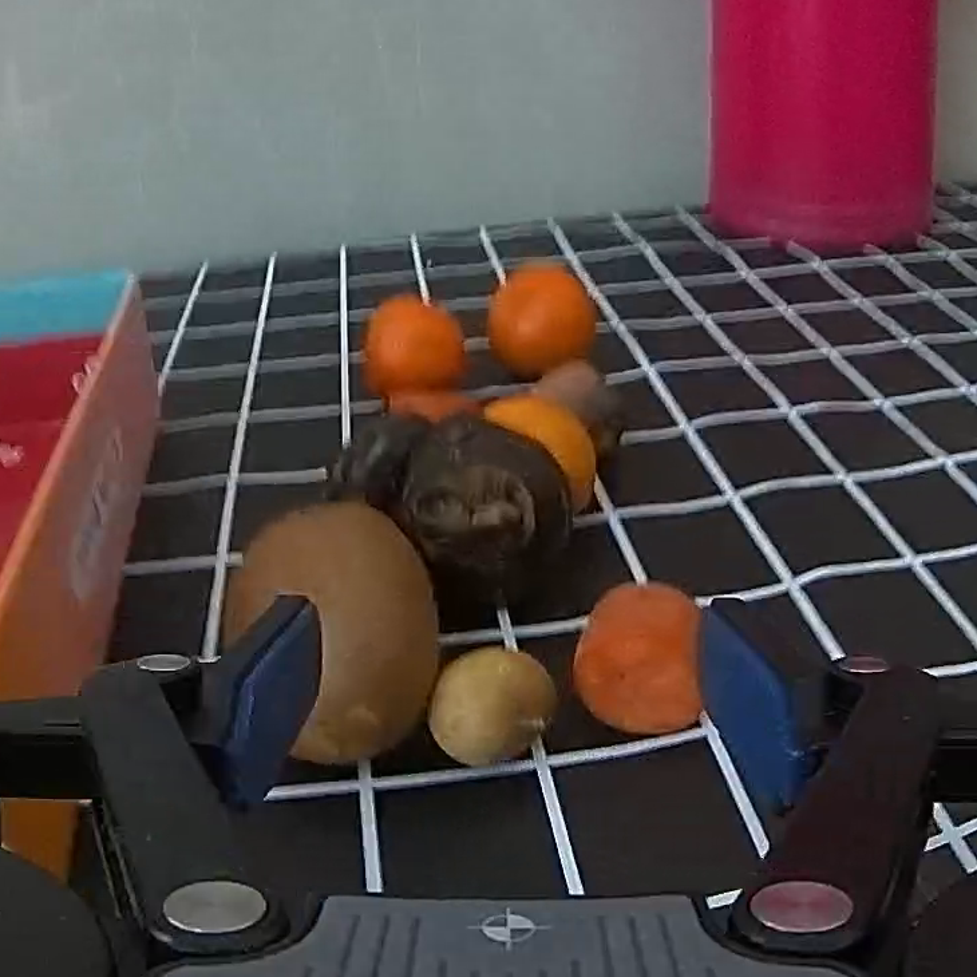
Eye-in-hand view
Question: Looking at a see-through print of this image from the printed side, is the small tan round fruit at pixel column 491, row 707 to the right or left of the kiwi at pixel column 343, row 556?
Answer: right

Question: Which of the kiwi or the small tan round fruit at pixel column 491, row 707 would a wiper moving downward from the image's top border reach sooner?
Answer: the kiwi

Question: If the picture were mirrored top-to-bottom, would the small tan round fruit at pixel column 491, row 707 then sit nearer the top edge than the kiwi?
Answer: yes

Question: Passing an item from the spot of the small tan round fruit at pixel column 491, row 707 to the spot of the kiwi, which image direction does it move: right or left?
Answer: left

